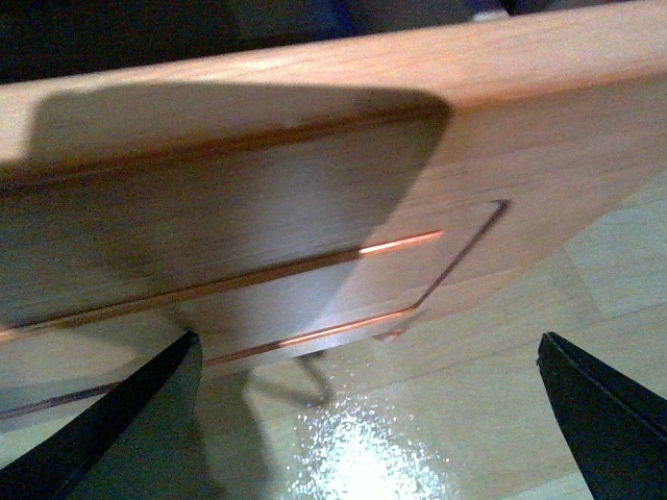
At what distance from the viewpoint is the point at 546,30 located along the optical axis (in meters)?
0.059

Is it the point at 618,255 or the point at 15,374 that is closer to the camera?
the point at 15,374

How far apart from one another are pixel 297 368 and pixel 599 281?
37.1 centimetres

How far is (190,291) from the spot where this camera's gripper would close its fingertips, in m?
0.043

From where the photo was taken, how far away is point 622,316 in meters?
0.475

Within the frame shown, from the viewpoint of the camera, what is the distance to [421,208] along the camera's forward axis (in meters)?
0.074

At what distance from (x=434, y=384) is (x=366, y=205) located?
15.98 inches

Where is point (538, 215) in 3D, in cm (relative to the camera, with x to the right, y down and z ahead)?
(4.7, -0.9, 9.4)

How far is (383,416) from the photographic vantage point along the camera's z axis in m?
0.420

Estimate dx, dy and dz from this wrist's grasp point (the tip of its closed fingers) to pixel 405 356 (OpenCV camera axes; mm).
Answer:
(70, 87, 346)

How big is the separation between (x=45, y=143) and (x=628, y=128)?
85 mm

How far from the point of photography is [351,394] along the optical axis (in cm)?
42.8

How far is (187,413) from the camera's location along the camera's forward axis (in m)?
0.091

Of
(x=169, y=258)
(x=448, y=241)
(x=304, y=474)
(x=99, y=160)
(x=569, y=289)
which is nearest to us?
(x=99, y=160)

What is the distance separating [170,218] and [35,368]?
67 mm

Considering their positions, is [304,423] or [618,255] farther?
[618,255]

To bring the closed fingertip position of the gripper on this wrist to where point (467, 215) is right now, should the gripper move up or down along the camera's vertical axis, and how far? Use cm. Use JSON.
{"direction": "up", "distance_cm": 3.0}

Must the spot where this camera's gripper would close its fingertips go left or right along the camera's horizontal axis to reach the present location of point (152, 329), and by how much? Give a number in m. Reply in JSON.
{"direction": "left", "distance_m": 0.050}

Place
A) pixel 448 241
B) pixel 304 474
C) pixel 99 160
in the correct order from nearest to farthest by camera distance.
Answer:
pixel 99 160 < pixel 448 241 < pixel 304 474

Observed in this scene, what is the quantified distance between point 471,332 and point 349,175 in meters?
0.437

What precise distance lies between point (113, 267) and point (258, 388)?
38.8 centimetres

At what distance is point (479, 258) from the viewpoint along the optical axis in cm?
11.4

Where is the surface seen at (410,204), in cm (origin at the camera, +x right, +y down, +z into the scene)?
(1.3, -0.9, 7.2)

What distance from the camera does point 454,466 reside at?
15.85 inches

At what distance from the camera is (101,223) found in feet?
0.183

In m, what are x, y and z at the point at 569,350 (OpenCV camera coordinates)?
(0.052, 0.021, 0.091)
